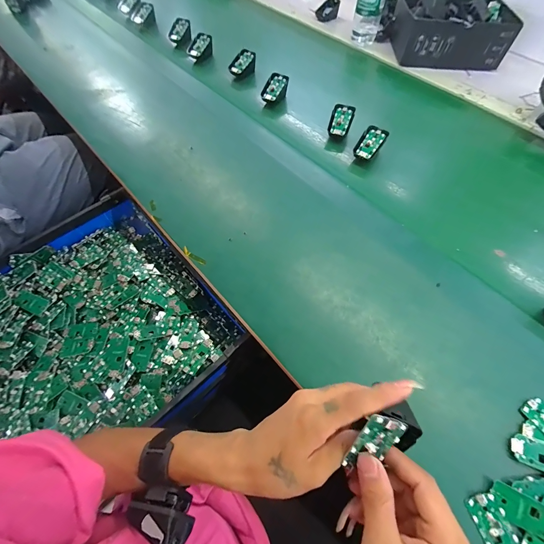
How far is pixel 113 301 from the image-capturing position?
52.5 cm

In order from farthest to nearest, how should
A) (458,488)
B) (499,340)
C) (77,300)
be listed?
(77,300)
(499,340)
(458,488)

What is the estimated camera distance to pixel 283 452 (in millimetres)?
222

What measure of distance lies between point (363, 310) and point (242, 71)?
63.9 cm

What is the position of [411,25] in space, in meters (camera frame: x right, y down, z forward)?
(0.318, -0.561, 0.630)

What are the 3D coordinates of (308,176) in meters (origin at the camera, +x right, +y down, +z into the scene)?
(0.069, -0.181, 0.523)

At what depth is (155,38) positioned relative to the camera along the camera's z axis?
88.3cm

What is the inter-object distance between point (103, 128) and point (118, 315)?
1.332ft

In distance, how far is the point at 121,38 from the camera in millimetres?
867

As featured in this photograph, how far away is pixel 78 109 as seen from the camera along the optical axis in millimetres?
619

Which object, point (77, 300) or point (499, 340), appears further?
point (77, 300)

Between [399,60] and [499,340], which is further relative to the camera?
[399,60]

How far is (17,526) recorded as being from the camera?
0.203 meters

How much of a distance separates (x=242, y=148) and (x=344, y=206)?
240 mm

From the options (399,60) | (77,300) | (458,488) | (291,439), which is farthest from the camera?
(399,60)

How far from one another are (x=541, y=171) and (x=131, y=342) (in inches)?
34.59

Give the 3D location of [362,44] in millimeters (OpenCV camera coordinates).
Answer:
(245, -614, 747)

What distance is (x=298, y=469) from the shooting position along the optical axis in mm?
221

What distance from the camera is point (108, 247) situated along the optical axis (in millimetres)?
596

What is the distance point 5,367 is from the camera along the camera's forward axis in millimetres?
482

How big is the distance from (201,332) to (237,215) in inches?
8.53

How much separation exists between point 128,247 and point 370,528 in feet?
1.989

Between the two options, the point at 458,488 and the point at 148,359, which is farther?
the point at 148,359
